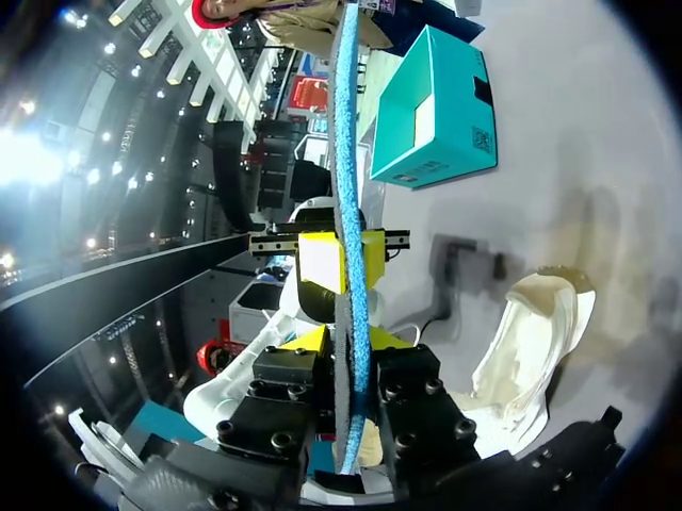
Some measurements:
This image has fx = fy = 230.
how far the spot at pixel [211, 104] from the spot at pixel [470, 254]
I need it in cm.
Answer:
Best guess: 816.3 cm.
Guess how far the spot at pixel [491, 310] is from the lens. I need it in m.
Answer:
The spot at pixel [491, 310] sits about 0.303 m away.
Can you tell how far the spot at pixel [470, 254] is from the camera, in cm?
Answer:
Close to 38.1 cm.
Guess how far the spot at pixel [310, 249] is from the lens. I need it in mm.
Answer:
Its depth is about 116 mm.
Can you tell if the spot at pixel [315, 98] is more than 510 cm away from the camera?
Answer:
Yep.
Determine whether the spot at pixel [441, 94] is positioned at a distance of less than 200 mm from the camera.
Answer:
Nope.
